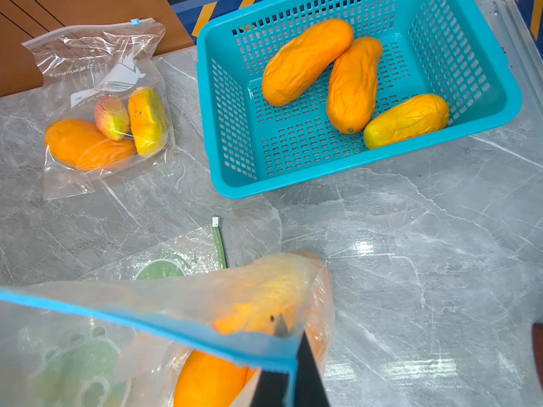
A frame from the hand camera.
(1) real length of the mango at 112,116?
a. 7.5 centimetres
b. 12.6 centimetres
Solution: a
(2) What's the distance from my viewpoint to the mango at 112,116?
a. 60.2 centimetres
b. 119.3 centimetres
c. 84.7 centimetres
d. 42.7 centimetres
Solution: d
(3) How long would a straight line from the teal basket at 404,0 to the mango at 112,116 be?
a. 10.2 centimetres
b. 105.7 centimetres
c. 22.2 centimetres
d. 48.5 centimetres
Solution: d
